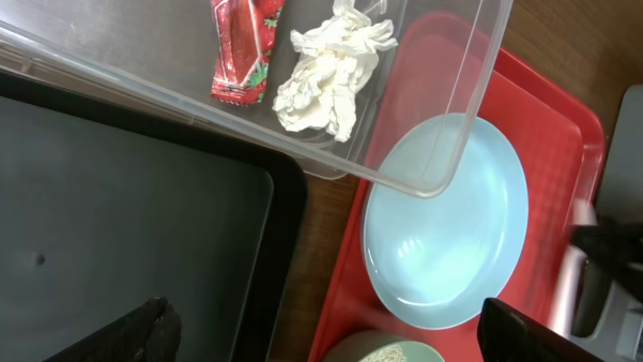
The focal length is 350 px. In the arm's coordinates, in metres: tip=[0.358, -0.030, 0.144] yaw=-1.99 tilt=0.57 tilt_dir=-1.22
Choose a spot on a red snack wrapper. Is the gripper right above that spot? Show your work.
Red snack wrapper: at (246, 17)
Where the gripper would land: (232, 226)
Error right in the picture ≈ 0.006 m
Error up in the picture ≈ 0.130 m
Picture right, in the arm's axes = (cos(yaw), sin(yaw)) = (cos(-1.99), sin(-1.99)) = (-0.407, -0.913)
Picture up, in the arm's axes = (-sin(yaw), cos(yaw)) = (0.913, -0.407)
Move = error right × picture right + error up × picture up = 0.006 × (-0.407, -0.913) + 0.130 × (0.913, -0.407) = (0.116, -0.058) m
Goal = tip + move = (0.358, -0.030) + (0.116, -0.058) = (0.474, -0.088) m
Distance to move = √(0.116² + (-0.058)²) = 0.130 m
Lined up (within 0.02 m)? 0.130 ≥ 0.02, so no
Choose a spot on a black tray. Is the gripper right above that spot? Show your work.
Black tray: at (141, 204)
Where the gripper would land: (232, 226)
Error right in the picture ≈ -0.054 m
Error up in the picture ≈ 0.018 m
Picture right, in the arm's axes = (cos(yaw), sin(yaw)) = (cos(-1.99), sin(-1.99)) = (-0.407, -0.913)
Picture up, in the arm's axes = (-sin(yaw), cos(yaw)) = (0.913, -0.407)
Move = error right × picture right + error up × picture up = -0.054 × (-0.407, -0.913) + 0.018 × (0.913, -0.407) = (0.038, 0.042) m
Goal = tip + move = (0.358, -0.030) + (0.038, 0.042) = (0.396, 0.012) m
Distance to move = √(0.038² + 0.042²) = 0.057 m
Lined up (within 0.02 m)? 0.057 ≥ 0.02, so no
